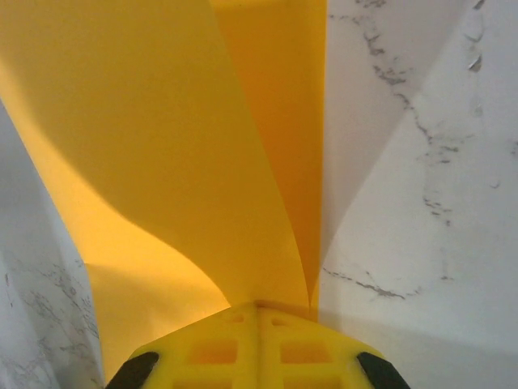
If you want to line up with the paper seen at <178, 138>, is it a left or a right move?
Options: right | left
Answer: left
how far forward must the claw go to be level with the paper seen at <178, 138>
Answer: 0.009 m
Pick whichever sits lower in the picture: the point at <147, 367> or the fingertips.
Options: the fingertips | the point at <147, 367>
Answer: the point at <147, 367>
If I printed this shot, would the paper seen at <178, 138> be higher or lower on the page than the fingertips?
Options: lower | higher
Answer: higher
